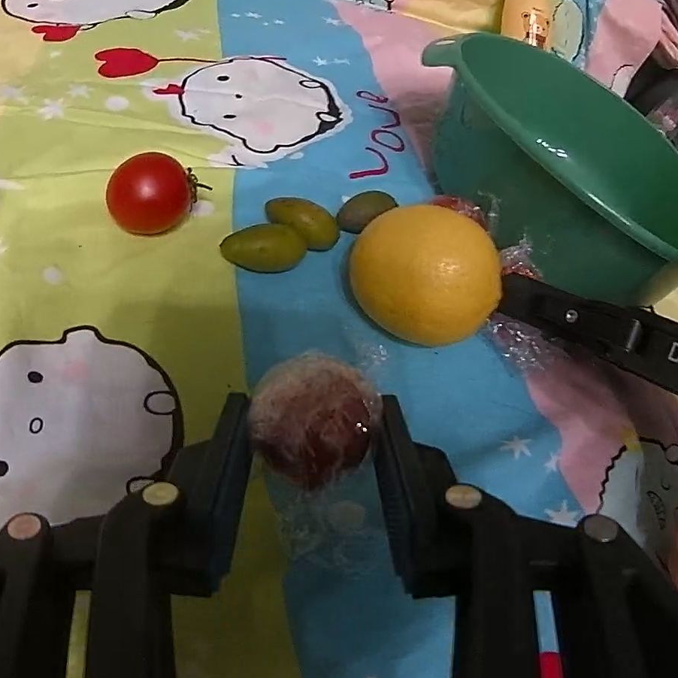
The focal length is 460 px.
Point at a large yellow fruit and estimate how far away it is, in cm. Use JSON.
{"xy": [422, 264], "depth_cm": 15.5}
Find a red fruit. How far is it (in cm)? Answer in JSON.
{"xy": [151, 189], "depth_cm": 16.2}
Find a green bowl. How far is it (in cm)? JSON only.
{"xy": [606, 155], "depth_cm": 30.2}
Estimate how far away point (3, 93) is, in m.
0.196
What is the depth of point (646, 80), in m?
0.667
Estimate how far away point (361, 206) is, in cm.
20.7
